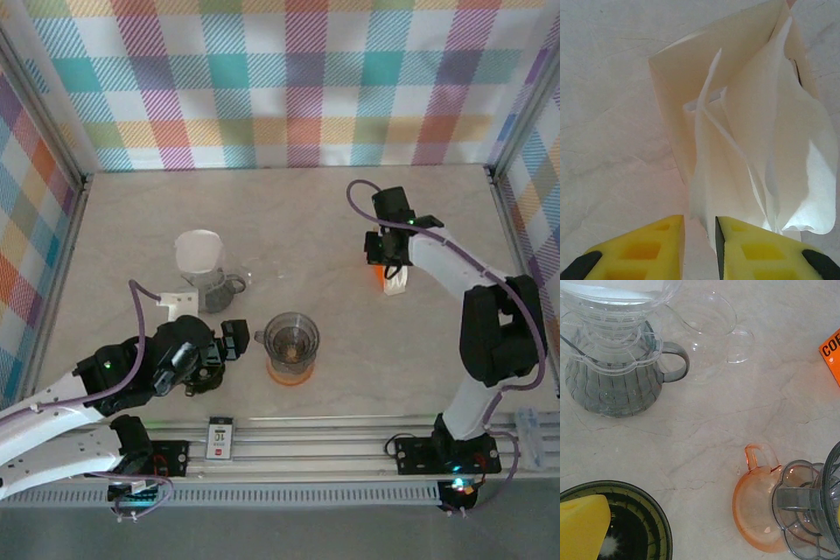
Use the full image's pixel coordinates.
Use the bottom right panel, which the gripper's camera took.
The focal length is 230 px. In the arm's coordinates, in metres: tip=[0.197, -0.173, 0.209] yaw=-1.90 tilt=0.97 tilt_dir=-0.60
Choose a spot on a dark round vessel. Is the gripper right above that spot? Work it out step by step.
Dark round vessel: pixel (632, 536)
Where the gripper would land: (672, 520)
Offset right in the image: about -0.027 m
Offset up in the image: about -0.011 m
Image right, in the arm's axes = (cos(yaw), sin(yaw)) = (cos(-1.90), sin(-1.90)) = (-0.323, -0.946)
Image up, in the arm's axes = (-sin(yaw), cos(yaw)) = (0.946, -0.323)
Move = offset right * image right + offset up * image up = -0.027 * (-0.323, -0.946) + (-0.011) * (0.946, -0.323) = (-0.002, 0.029) m
New position = tip + move = (0.197, -0.173) + (-0.002, 0.029) = (0.195, -0.144) m
Distance to move = sqrt((-0.002)^2 + 0.029^2) = 0.029 m
Lined up (within 0.02 m)? 0.029 >= 0.02, so no
